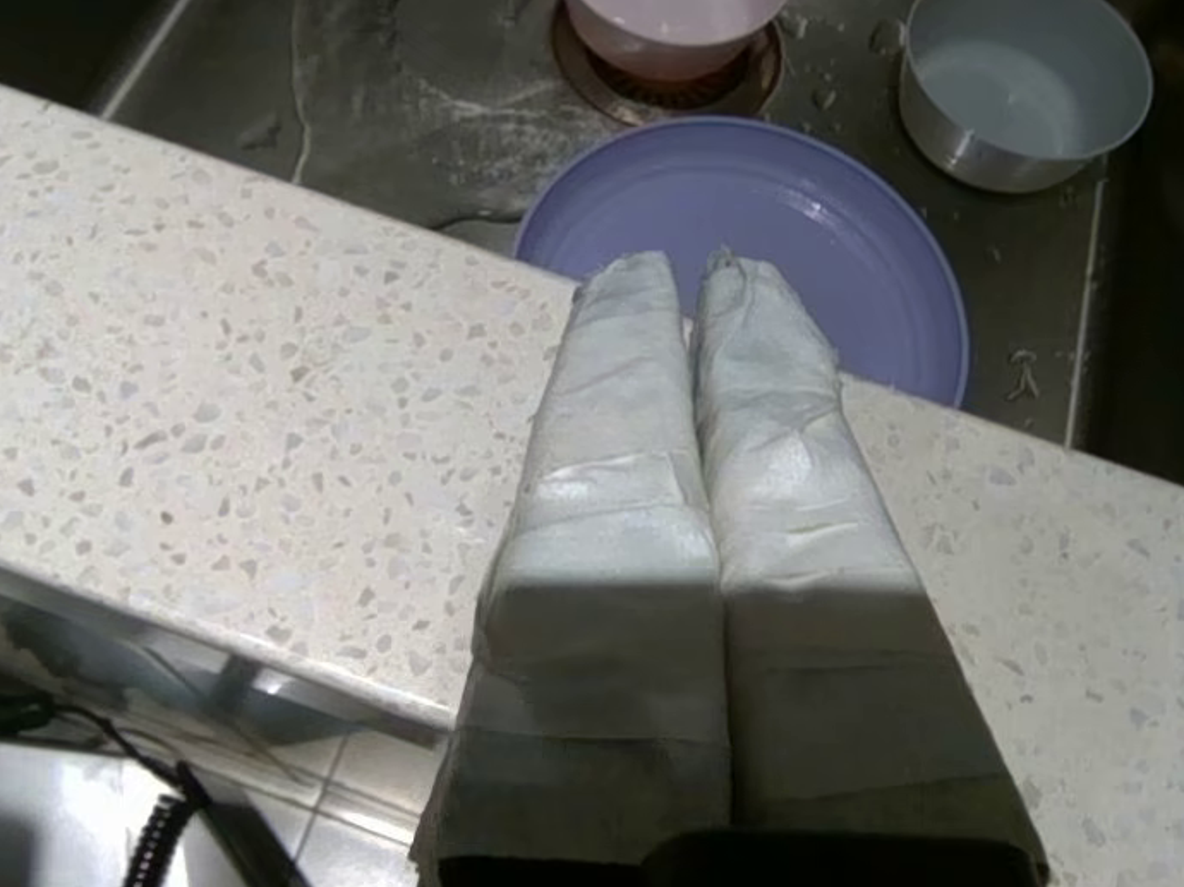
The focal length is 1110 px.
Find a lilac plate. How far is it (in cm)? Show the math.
Pixel: (695, 186)
Edge pixels: (570, 166), (961, 300)
Span in pixels = sqrt((961 - 570)^2 + (300 - 166)^2) = 413 px
Real span: about 18.6 cm
Depth = focal length * real span / span in pixels = 1110 * 18.6 / 413 = 50.0 cm
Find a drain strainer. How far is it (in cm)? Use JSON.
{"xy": [634, 100], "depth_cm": 56.9}
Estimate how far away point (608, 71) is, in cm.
57.2
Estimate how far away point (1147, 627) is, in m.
0.219
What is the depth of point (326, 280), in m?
0.236
